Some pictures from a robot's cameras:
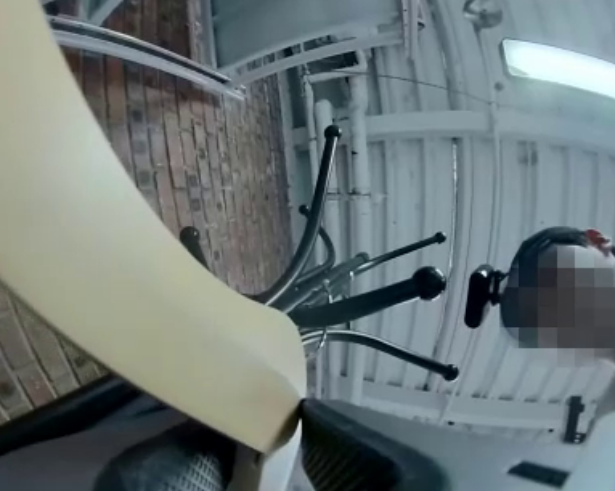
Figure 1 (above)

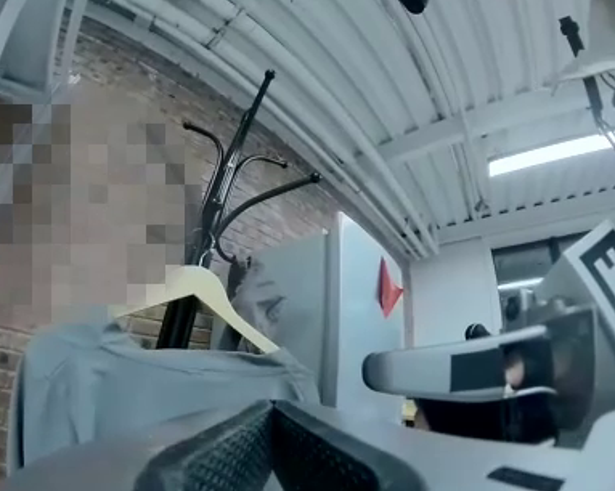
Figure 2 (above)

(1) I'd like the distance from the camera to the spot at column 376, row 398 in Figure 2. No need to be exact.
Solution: About 0.6 meters.
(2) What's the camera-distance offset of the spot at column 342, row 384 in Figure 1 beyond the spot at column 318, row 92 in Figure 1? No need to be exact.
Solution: About 0.2 meters.
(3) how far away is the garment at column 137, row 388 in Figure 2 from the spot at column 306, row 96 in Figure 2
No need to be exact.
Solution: About 1.6 meters.
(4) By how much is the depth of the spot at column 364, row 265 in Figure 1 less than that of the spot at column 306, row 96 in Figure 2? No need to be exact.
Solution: 1.0 meters.
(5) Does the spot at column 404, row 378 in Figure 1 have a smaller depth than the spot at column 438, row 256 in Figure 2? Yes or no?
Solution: Yes.
